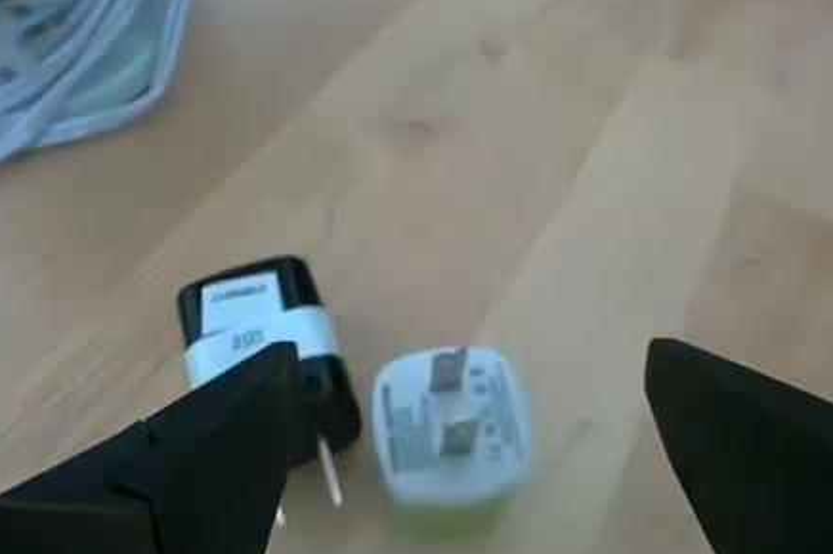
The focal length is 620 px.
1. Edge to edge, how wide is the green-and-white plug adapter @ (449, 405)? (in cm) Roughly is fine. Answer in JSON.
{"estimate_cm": 3}
